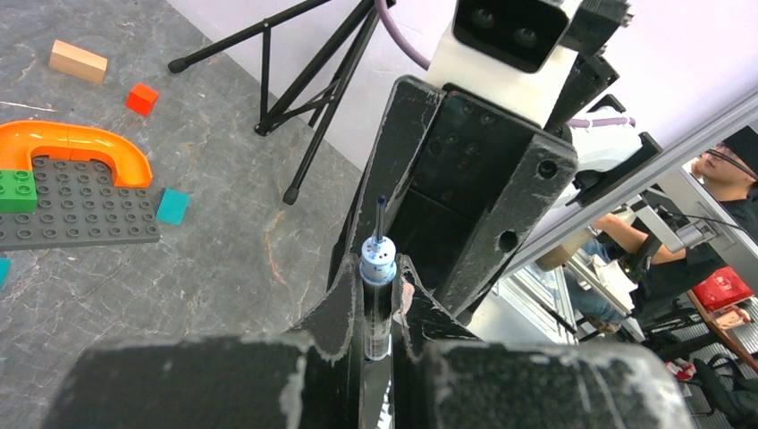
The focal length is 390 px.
does the gripper need to shift left to line up with the orange arch at [32, 138]
Yes.

sideways offset the grey studded baseplate at [90, 214] vs gripper
No need to be exact.
Left 11 in.

What's the approach distance from the fingertips to the orange arch at [32, 138]? No need to be exact.
8 in.

